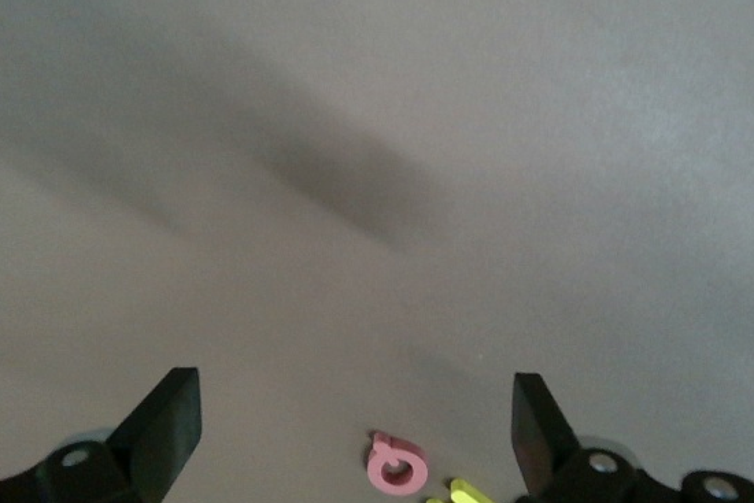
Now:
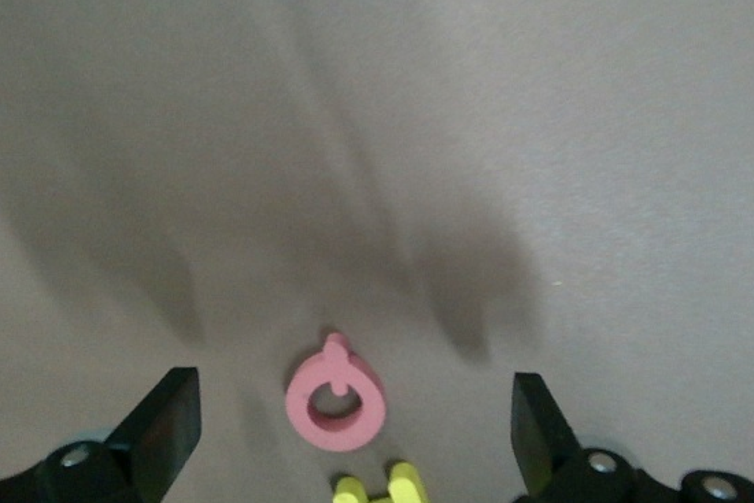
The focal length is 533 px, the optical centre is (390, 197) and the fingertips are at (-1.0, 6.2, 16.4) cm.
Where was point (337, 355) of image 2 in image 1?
[382, 446]
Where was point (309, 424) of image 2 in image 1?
[388, 485]
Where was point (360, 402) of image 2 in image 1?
[410, 465]
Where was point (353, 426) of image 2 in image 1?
[412, 478]
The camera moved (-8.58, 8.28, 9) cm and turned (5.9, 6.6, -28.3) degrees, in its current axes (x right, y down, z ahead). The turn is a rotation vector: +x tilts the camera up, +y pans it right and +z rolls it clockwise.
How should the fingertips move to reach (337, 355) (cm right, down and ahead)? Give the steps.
Same point in image 1: (382, 446)
Lens distortion: small
Corrected for the turn = (382, 446) rotated by (-5.9, -6.6, 28.3) degrees = (180, 468)
Shift in x = 180 - 337 = -157 px
Pixels from centre = 180 - 390 = -210 px
Depth = (focal length × move right - pixels from centre × move ahead) / shift = (533 × (-8.58) - (-210) × 9) / (-157) = (-4573.14 - (-1890)) / (-157) = -2683.14 / (-157) = 17.1 cm
Right of the camera = (x - centre x) × depth / focal length = (337 - 390) × 17.1 / 533 = -1.7 cm
Down from the camera = (y - centre y) × depth / focal length = (355 - 197) × 17.1 / 533 = 5.1 cm
Offset = (right, down, depth) - fingertips = (-1.7, 5.1, 17.1) - (-1.0, 6.2, 16.4) = (-0.7, -1.1, 0.7) cm
Would closing now pinch that exact spot? maybe
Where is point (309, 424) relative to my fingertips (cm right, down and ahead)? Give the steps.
Same point in image 1: (388, 485)
Lens distortion: small
Corrected for the turn = (388, 485) rotated by (-5.9, -6.6, 28.3) degrees = (164, 511)
Shift in x = 164 - 309 = -145 px
Pixels from centre = 164 - 390 = -226 px
Depth = (focal length × move right - pixels from centre × move ahead) / shift = (533 × (-8.58) - (-226) × 9) / (-145) = (-4573.14 - (-2034)) / (-145) = -2539.14 / (-145) = 17.5 cm
Right of the camera = (x - centre x) × depth / focal length = (309 - 390) × 17.5 / 533 = -2.7 cm
Down from the camera = (y - centre y) × depth / focal length = (424 - 197) × 17.5 / 533 = 7.5 cm
Offset = (right, down, depth) - fingertips = (-2.7, 7.5, 17.5) - (-1.0, 6.2, 16.4) = (-1.7, 1.3, 1.1) cm
Would closing now pinch that exact spot? maybe
